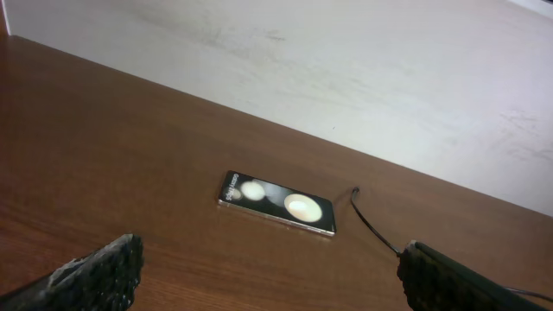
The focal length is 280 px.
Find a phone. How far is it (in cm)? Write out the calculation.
Position in the image: (295, 207)
Edges: (222, 186), (333, 219)
Apparent size = √((333 - 222)² + (219 - 186)²) = 116 px
Real size ≈ 16.3 cm
Depth = focal length × real size / apparent size = 280 × 16.3 / 116 = 39.3 cm
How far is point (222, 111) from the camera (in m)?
0.603
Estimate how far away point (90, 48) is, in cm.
58.8
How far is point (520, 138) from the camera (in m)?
0.616
